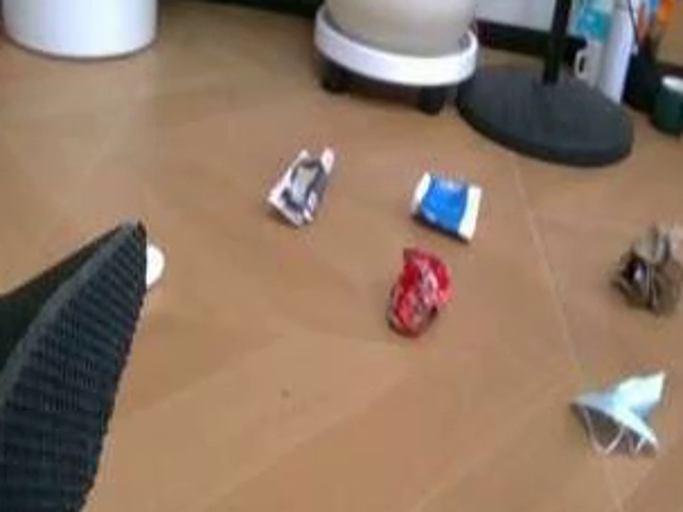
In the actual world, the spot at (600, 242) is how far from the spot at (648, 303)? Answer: 0.173 m
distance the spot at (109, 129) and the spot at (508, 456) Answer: 0.912 m
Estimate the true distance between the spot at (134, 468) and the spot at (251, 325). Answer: 0.255 m
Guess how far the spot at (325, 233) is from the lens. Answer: 1.221 m
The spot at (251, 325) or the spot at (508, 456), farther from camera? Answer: The spot at (251, 325)
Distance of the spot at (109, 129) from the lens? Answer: 1.409 m
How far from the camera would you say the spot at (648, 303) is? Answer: 1.162 m
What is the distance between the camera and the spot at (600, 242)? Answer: 1.315 m
